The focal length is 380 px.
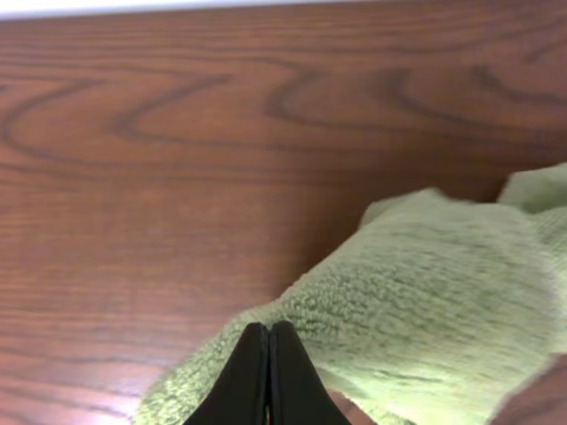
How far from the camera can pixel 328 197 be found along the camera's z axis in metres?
0.307

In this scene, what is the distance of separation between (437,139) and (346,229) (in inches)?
4.05

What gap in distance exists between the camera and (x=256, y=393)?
6.2 cm

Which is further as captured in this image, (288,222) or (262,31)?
(262,31)

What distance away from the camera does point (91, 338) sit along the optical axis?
11.76 inches

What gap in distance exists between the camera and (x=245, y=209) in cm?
30.8

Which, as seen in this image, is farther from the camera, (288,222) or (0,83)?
(0,83)

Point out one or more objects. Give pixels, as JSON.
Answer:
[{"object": "cloth", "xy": [447, 294]}]

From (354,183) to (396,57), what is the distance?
0.371 ft

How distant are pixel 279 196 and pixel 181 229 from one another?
0.084m

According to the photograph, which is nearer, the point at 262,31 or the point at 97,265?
the point at 97,265

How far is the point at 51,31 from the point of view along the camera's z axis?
1.105 ft

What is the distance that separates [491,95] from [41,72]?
386 millimetres

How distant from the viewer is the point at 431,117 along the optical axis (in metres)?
0.313

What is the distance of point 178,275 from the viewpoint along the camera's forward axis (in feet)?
0.995

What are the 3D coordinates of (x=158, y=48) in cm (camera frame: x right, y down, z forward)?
(-11.0, -14.4, 33.0)

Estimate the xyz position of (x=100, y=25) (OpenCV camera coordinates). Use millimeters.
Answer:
(-165, -169, 336)

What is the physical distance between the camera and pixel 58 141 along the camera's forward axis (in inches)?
12.68
